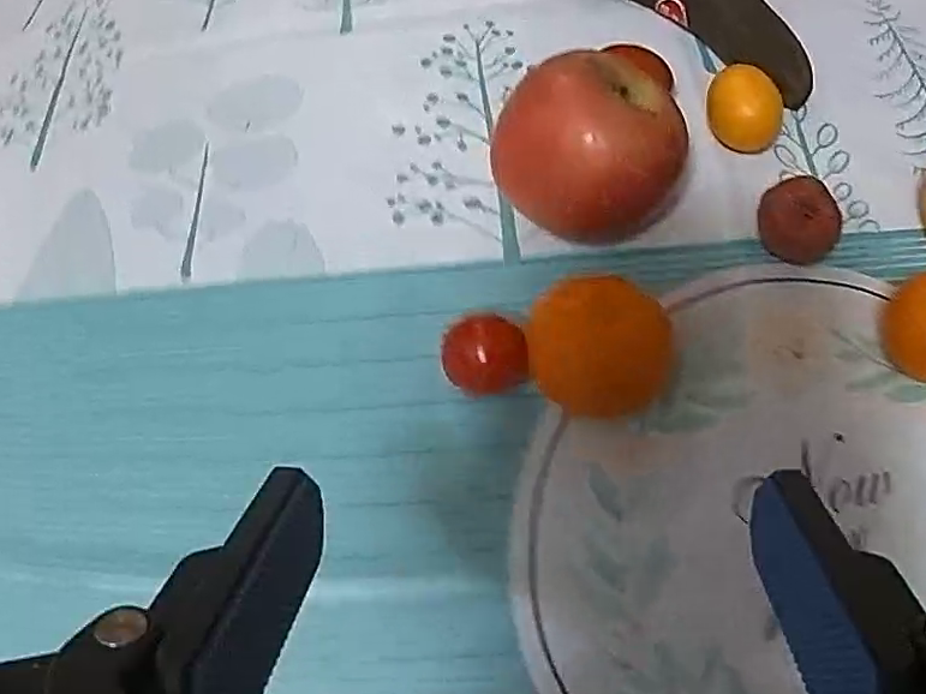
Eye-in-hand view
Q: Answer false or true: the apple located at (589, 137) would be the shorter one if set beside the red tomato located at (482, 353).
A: false
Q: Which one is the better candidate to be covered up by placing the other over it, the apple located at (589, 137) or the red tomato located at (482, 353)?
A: the red tomato
